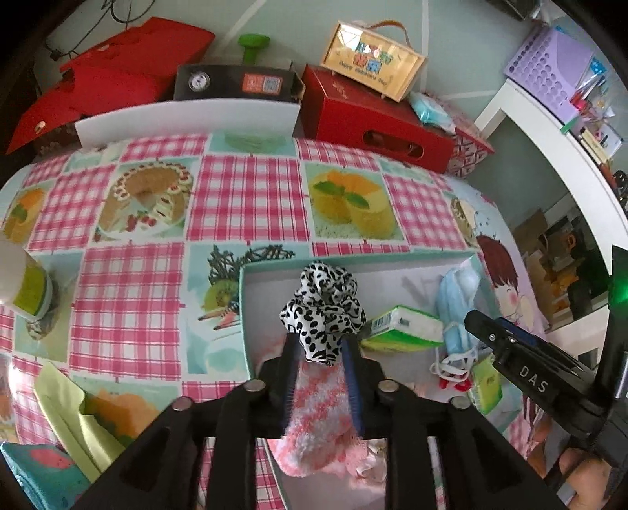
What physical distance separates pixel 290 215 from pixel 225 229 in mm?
69

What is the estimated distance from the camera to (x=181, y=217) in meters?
0.206

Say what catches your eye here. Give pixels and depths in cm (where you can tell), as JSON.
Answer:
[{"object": "checked tablecloth", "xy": [243, 204], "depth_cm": 23.3}, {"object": "leopard scrunchie", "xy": [324, 310]}, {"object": "pink fluffy sock", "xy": [314, 424], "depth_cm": 11.6}]

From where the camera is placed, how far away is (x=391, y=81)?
0.362 meters

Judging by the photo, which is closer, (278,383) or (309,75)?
(278,383)

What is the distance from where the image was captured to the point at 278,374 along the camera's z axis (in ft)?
0.279

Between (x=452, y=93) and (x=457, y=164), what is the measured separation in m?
0.253

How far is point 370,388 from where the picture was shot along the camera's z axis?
7.8 cm

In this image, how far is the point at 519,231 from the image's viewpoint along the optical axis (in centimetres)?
119.0

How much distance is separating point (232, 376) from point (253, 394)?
11.0 centimetres

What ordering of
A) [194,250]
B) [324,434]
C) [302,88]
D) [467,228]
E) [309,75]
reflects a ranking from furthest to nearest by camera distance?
[309,75], [467,228], [302,88], [194,250], [324,434]

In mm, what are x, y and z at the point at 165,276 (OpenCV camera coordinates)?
(-133, 0, 181)

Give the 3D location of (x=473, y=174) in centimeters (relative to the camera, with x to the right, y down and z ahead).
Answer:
(66.8, -43.8, 81.6)

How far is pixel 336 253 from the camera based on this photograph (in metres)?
0.241

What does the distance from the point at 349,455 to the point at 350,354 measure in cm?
10.0

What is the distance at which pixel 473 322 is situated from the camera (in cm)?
16.5

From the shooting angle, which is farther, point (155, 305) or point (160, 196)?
point (160, 196)

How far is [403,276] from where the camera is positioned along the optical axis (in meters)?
0.251
